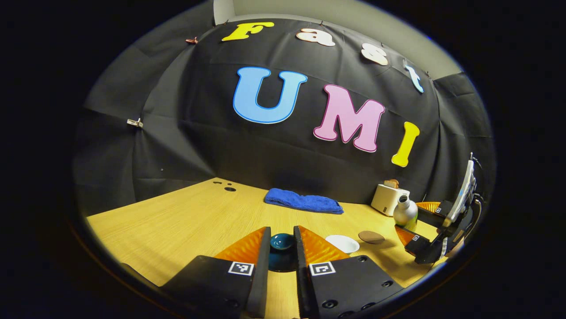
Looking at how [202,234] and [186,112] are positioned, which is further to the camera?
[186,112]

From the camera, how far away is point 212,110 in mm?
592

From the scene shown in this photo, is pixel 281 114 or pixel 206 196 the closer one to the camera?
pixel 206 196

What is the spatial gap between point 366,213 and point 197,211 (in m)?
0.737

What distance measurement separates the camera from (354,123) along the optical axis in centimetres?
65.7

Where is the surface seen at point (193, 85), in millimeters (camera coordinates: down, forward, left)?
(-467, 528, 495)

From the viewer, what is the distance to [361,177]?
0.724 m

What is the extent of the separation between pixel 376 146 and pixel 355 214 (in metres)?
0.437

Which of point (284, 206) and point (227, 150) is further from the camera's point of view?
point (227, 150)

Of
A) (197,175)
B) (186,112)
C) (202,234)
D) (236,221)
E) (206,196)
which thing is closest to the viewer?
(202,234)

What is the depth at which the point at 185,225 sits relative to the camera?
231 mm

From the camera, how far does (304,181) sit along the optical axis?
734mm

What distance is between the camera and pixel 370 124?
65.6 cm

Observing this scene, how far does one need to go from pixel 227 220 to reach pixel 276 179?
0.427 metres

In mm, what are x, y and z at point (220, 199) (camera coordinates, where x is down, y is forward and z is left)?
(152, 474, 242)

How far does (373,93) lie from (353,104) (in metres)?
0.191

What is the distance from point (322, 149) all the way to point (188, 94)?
0.787 meters

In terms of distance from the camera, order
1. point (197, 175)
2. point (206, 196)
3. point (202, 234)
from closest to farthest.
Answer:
point (202, 234) → point (206, 196) → point (197, 175)

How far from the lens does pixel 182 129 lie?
58.3cm

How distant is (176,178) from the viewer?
591 mm

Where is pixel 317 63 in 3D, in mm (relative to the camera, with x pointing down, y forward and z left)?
(-614, 583, -170)

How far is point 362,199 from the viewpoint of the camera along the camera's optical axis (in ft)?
2.476

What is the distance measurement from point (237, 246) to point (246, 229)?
0.871ft
